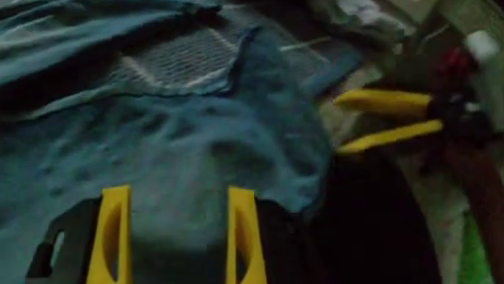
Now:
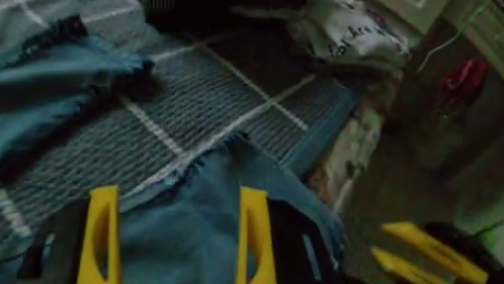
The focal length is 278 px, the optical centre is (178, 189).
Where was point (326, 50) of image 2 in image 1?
[339, 19]
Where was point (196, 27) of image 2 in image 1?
out of view
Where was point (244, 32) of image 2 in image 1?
[276, 2]
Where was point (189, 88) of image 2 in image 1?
[244, 27]
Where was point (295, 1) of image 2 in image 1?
out of view
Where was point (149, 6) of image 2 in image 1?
out of view
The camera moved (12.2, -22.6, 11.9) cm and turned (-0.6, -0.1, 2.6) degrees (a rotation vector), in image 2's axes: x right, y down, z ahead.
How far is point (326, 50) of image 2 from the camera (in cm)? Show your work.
Same point in image 1: (339, 19)
Lens distortion: too large to triangulate
Depth by eye: about 56.6 cm
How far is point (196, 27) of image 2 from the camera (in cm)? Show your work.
Same point in image 1: out of view, so can't triangulate
Depth by eye: about 57.9 cm
